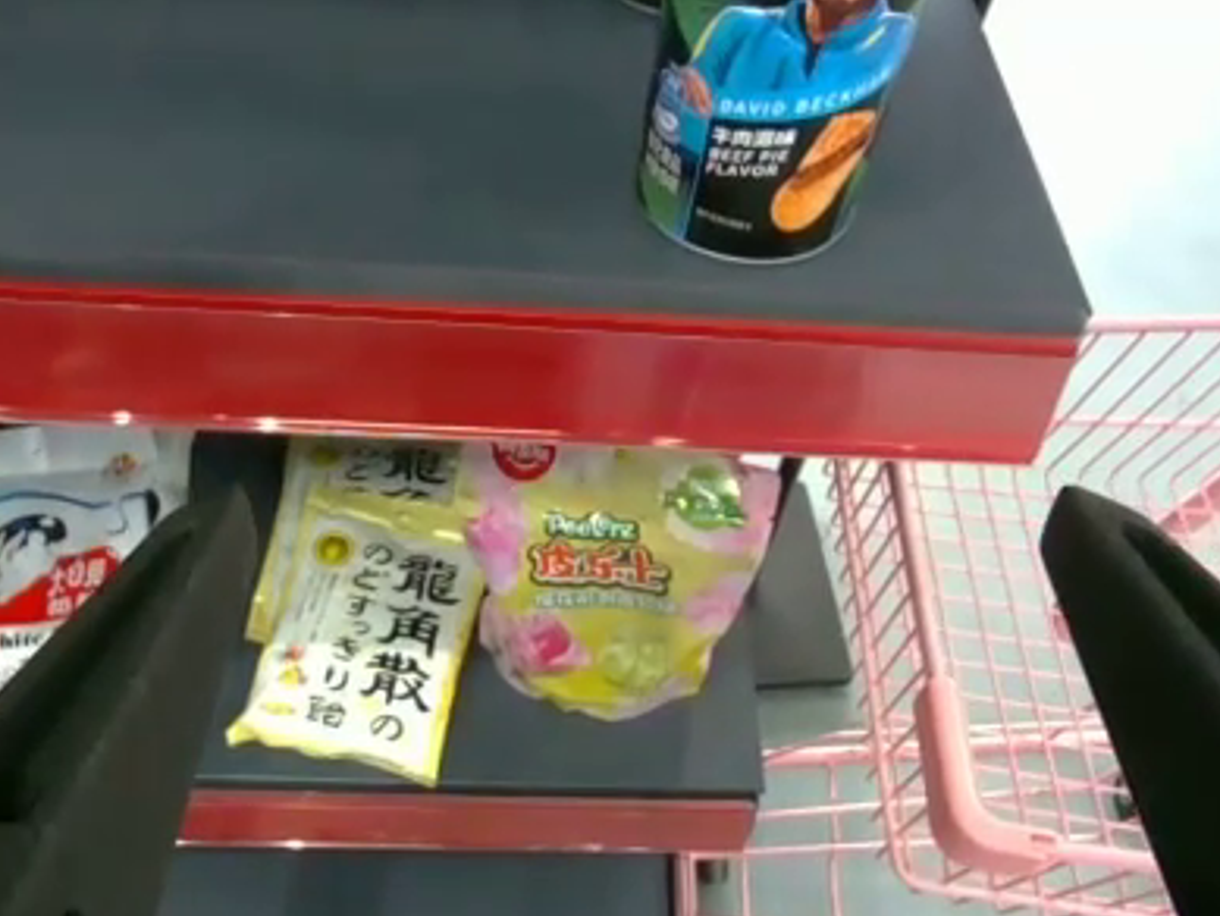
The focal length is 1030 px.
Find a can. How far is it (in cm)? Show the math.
Position in the image: (766, 101)
Edge pixels: (646, 107), (876, 133)
Span in pixels = sqrt((876 - 646)^2 + (133 - 107)^2) = 231 px
Real span: about 6.1 cm
Distance = focal length * real span / span in pixels = 1030 * 6.1 / 231 = 27.2 cm
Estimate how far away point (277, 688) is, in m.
0.644
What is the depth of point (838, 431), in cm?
30.8
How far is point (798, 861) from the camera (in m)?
1.106
